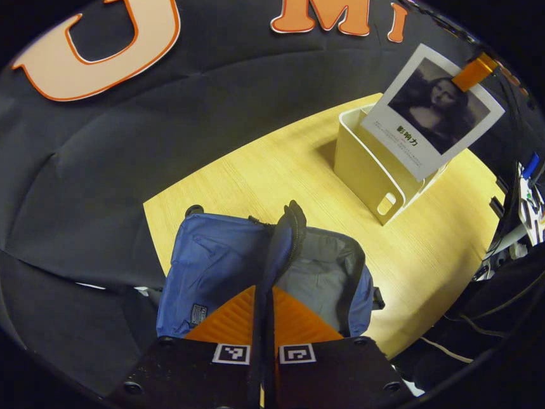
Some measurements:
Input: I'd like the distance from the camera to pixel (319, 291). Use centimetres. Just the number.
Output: 36.1
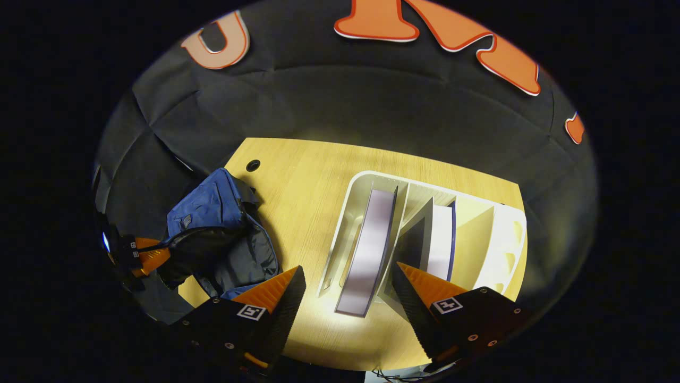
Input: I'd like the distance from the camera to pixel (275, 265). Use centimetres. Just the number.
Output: 32.7
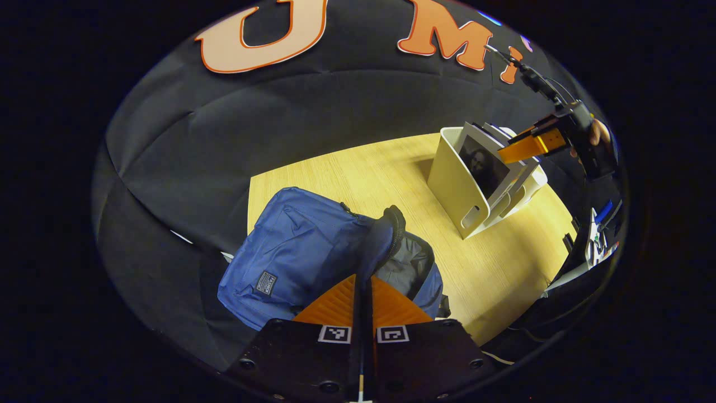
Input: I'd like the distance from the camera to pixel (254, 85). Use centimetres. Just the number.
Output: 27.6
